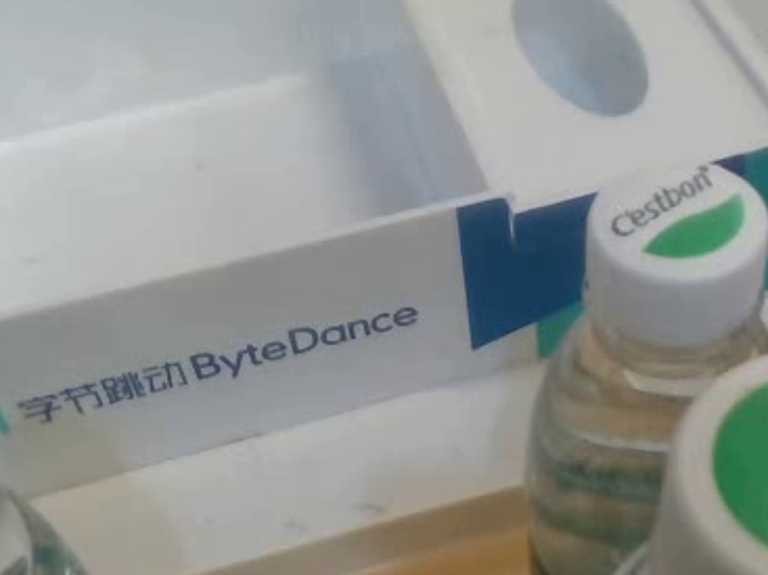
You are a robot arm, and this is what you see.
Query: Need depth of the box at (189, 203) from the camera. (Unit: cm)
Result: about 51.5 cm
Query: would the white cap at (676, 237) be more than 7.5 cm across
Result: no
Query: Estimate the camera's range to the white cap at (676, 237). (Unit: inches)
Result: about 8.6 in
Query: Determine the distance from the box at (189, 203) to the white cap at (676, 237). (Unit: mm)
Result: about 340 mm
